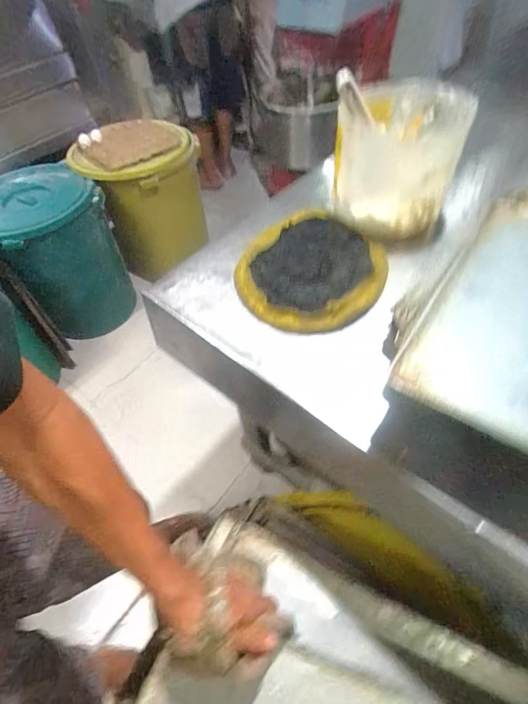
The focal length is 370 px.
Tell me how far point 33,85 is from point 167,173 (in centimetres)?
53.2

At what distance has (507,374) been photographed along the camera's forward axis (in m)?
0.308

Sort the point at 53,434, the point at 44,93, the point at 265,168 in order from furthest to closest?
1. the point at 265,168
2. the point at 44,93
3. the point at 53,434

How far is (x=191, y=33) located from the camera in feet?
4.145

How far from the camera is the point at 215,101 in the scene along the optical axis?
5.166ft

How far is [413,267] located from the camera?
50.0cm

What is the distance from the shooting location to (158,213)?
4.763 feet

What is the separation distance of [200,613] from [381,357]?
1.180 feet

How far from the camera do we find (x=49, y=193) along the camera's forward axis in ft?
3.963

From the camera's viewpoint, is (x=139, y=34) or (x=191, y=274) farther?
(x=139, y=34)

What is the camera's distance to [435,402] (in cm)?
29.7

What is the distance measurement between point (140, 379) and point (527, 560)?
1338mm

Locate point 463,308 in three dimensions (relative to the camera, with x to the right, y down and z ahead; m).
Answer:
(0.188, -0.041, 0.347)

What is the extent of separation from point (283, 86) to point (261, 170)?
0.774 meters

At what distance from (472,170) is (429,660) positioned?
0.697m

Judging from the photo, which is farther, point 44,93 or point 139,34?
point 139,34

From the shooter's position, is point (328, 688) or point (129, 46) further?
point (129, 46)

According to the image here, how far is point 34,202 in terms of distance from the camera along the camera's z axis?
1.169 m

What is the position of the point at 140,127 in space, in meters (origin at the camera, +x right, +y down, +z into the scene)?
(-0.439, -0.801, 1.311)

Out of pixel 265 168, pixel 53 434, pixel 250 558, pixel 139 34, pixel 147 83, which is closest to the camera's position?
pixel 53 434

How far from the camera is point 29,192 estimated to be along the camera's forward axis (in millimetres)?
1185

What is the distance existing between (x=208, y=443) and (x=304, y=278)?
90.5 cm

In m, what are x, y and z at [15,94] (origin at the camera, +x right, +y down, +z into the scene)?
(-0.838, -0.870, 1.239)
